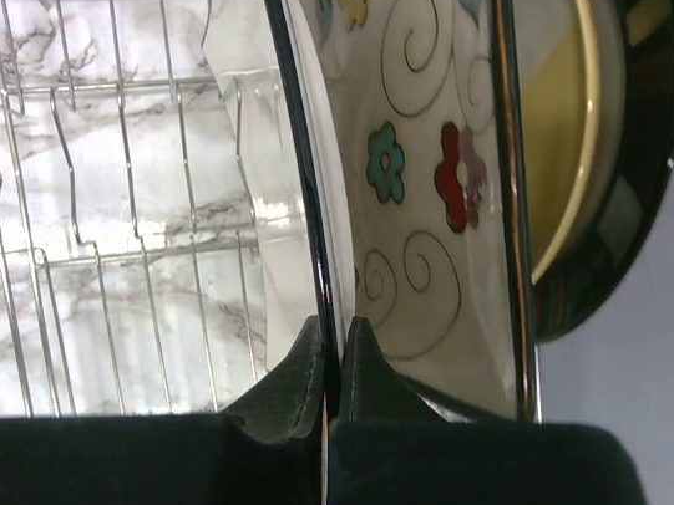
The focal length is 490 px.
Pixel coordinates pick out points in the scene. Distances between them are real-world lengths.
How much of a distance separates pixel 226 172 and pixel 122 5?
128 millimetres

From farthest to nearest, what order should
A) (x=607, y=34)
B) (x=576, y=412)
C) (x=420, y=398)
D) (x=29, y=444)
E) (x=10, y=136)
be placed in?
1. (x=576, y=412)
2. (x=10, y=136)
3. (x=607, y=34)
4. (x=420, y=398)
5. (x=29, y=444)

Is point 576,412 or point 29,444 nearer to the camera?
point 29,444

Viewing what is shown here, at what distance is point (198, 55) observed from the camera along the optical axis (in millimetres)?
343

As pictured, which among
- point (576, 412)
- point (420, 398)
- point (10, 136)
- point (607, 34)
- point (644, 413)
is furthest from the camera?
point (576, 412)

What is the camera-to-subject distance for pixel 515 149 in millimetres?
133

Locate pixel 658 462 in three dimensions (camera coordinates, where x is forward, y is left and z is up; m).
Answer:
(0.289, -0.200, -0.131)

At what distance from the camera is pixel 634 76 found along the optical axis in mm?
154

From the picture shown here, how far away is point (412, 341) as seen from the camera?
203 mm

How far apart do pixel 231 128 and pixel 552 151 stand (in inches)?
9.18

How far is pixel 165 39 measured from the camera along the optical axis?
1.113 feet

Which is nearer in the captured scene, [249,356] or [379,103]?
[379,103]

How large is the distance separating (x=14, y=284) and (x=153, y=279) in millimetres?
92

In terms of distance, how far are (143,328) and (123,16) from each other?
213 mm

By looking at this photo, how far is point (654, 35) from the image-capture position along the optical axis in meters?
0.145

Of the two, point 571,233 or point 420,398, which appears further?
point 571,233

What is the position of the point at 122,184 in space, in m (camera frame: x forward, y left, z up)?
(0.343, 0.147, 0.047)

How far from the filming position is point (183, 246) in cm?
35.0

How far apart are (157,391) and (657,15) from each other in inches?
13.96

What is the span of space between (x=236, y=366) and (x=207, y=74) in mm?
208

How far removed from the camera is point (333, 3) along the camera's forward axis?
0.235 metres

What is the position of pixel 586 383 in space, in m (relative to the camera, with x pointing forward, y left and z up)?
(0.354, -0.187, -0.099)

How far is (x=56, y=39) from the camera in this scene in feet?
1.092
